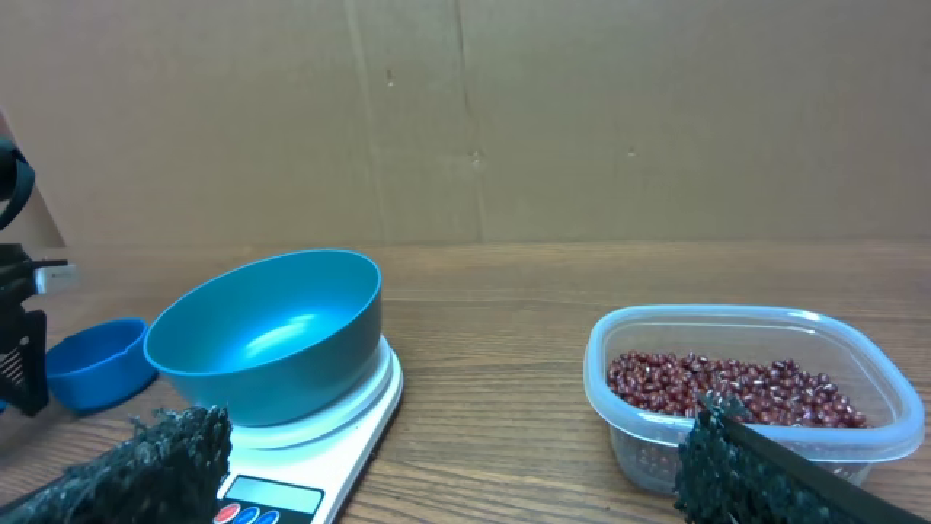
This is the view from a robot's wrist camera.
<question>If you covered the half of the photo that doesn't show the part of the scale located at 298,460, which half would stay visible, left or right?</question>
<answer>Left.</answer>
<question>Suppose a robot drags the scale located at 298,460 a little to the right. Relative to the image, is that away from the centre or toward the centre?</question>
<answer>Toward the centre.</answer>
